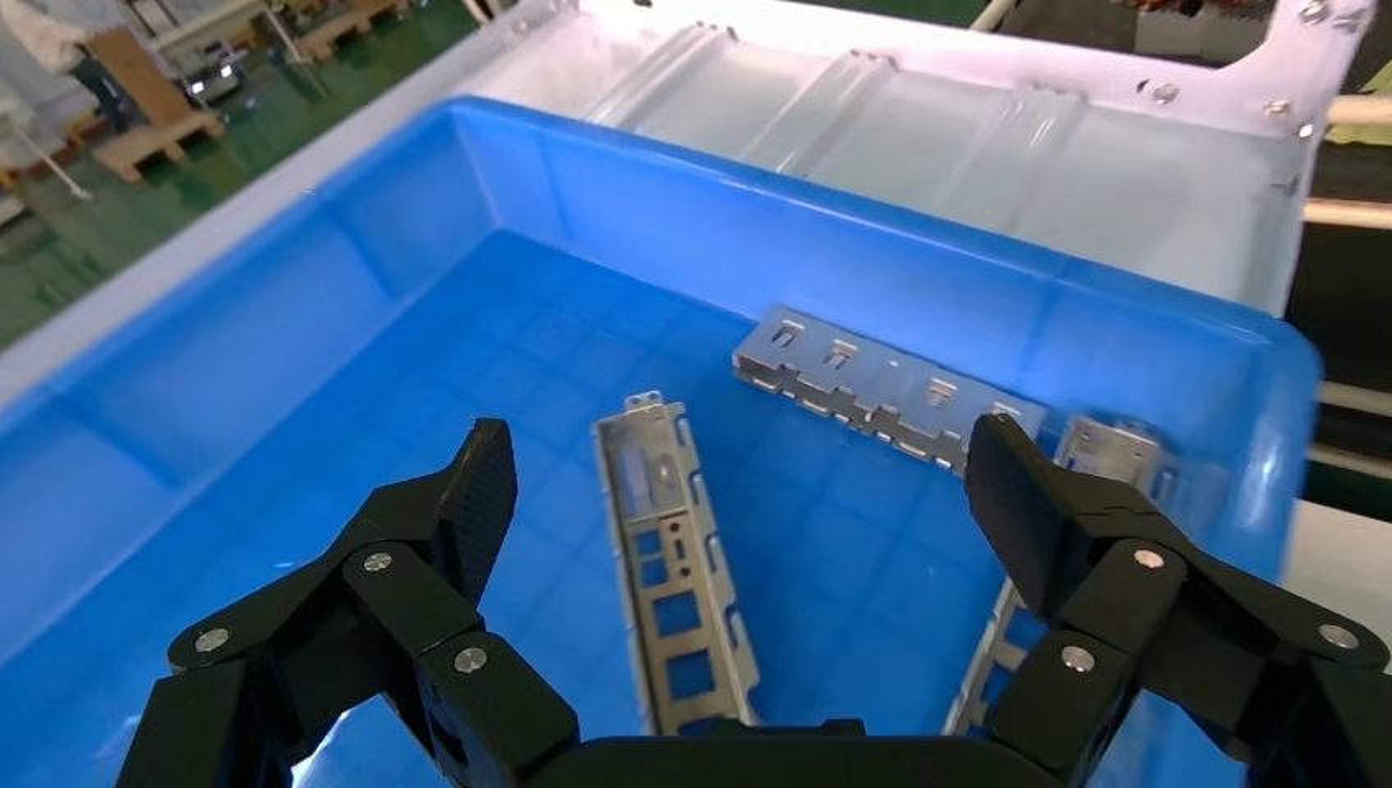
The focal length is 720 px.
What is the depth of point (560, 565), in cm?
26.4
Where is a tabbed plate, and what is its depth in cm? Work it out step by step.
Location: (888, 399)
Edges: (871, 435), (903, 351)
Size in pixels = √((903 − 871)² + (435 − 351)²) = 90 px
Real size ≈ 3.6 cm
Distance from the camera = focal length × real size / size in pixels = 720 × 3.6 / 90 = 28.8 cm
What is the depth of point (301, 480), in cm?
30.2
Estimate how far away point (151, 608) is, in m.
0.274
